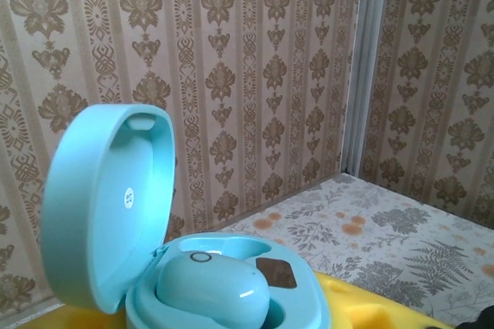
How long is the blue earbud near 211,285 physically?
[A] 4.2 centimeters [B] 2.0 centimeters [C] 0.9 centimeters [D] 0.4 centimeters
B

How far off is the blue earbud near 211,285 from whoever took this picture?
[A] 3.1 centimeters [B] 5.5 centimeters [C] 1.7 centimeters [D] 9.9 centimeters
B

